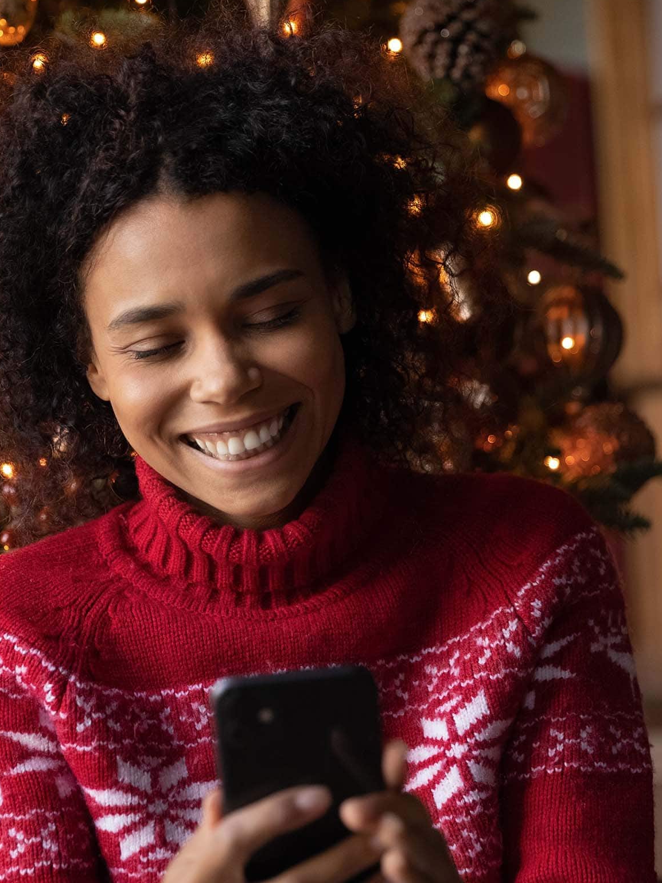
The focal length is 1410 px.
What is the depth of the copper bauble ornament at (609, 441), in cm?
157.0
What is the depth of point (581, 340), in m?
1.609
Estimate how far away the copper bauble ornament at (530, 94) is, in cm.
174.7
